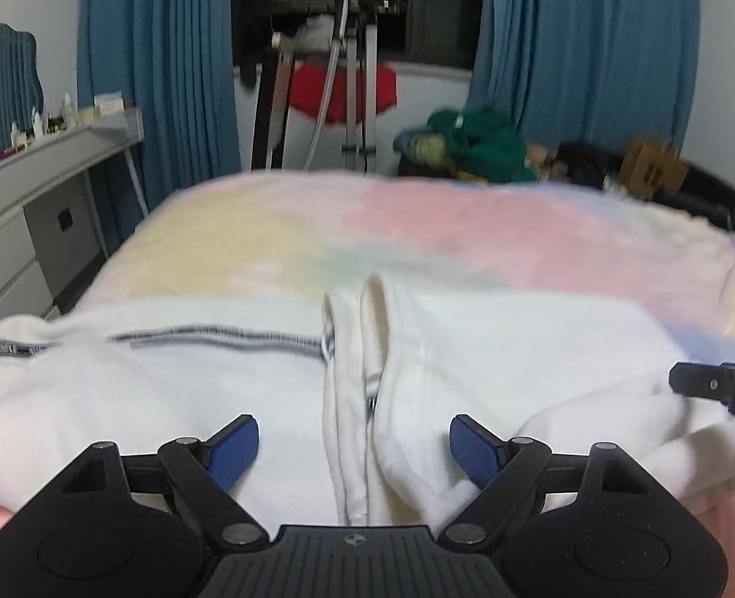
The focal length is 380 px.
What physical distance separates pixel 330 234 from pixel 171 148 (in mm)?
1746

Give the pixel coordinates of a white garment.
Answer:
[172, 383]

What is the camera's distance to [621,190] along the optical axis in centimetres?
138.1

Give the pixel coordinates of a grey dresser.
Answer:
[18,203]

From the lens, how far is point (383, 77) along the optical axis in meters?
1.295

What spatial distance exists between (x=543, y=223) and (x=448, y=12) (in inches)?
63.53

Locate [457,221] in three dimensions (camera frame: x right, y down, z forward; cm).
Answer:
(13.5, -11.7, 55.9)

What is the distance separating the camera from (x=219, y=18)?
138.4cm

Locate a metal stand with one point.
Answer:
[357, 74]

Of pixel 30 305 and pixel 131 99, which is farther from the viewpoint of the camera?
pixel 131 99

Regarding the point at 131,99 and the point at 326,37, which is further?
the point at 326,37

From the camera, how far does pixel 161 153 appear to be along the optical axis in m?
1.728

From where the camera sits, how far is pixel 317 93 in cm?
129.0

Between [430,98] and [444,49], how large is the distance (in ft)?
1.053

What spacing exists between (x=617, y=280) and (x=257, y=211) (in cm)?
53.5

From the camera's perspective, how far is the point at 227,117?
1675mm

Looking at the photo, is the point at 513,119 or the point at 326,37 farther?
the point at 326,37

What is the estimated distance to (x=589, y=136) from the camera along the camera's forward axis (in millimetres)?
1529

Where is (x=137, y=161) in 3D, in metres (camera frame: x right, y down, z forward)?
(-1.252, -0.777, 1.733)

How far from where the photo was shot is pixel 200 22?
138.4 cm
